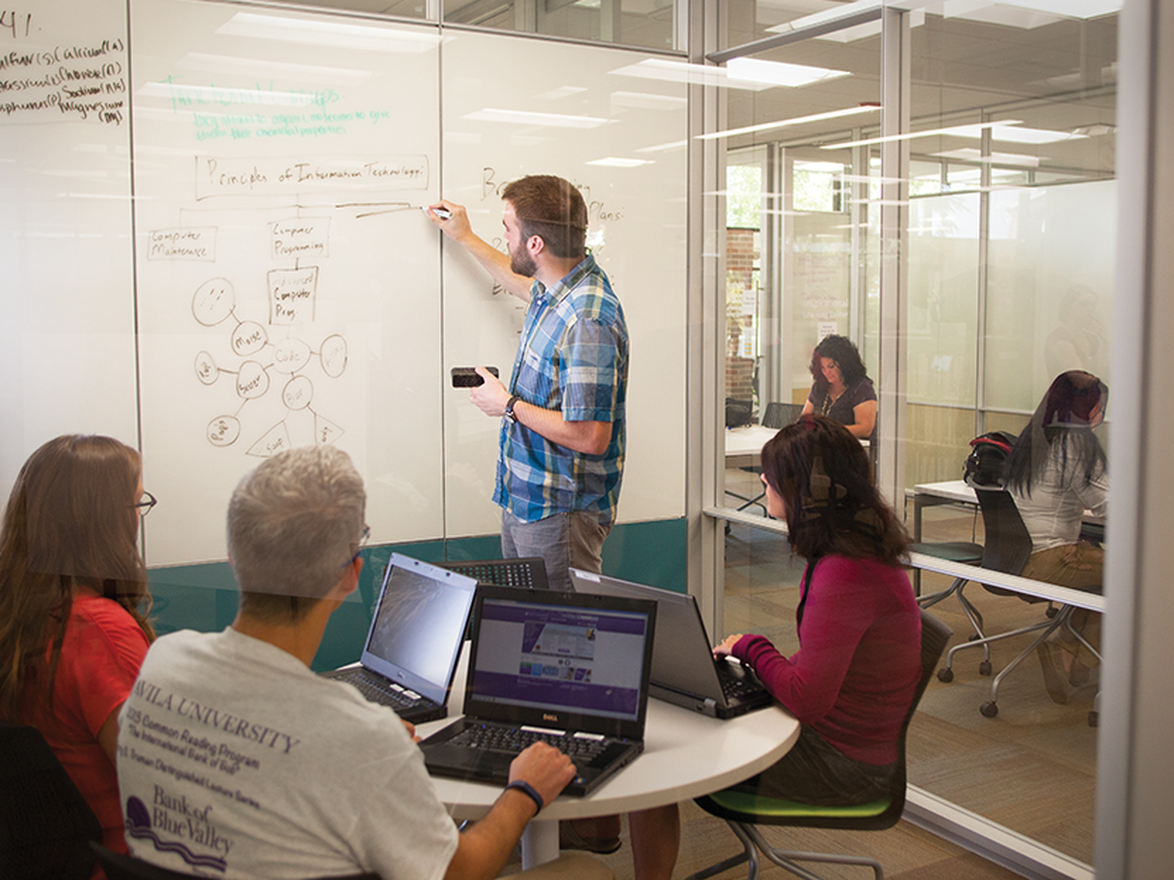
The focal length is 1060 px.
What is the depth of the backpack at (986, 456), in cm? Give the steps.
Opposite edges: (992, 431), (991, 487)
True span ≈ 16.5 cm
Apparent span = √((992 − 991)² + (487 − 431)²) = 56 px
Depth = focal length × true span / apparent span = 1060 × 16.5 / 56 = 312.3 cm
